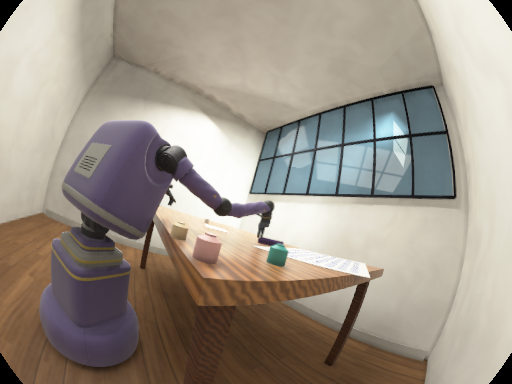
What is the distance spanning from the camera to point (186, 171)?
0.704 meters

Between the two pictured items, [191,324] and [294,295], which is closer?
[294,295]

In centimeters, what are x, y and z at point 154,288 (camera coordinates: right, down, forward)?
(-92.0, 87.5, 131.1)

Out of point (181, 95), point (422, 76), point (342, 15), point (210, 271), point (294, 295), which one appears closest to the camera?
point (210, 271)

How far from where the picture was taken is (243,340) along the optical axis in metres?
0.975

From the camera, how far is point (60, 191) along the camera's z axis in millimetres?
1473

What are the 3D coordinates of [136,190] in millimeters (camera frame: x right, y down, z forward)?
(-458, -6, 594)

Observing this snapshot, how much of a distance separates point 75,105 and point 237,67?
2399mm

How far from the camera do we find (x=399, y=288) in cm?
104.0

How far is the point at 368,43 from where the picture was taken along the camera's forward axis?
1.083m

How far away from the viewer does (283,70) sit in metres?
1.852

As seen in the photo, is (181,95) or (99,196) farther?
(181,95)

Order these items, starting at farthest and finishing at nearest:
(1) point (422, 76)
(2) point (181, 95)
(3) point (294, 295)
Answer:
(2) point (181, 95) → (1) point (422, 76) → (3) point (294, 295)

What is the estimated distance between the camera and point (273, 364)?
750 mm

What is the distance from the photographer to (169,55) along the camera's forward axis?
1.827 metres

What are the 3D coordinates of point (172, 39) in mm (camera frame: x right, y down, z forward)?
(-1044, -1907, 1538)

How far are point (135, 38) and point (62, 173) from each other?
2112 millimetres

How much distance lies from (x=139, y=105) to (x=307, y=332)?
3.497 m

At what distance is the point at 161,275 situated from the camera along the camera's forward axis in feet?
5.428

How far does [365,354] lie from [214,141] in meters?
3.359

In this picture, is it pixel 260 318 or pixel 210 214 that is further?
pixel 210 214

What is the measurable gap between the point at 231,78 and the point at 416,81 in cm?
237.5

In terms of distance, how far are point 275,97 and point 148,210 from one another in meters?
2.381
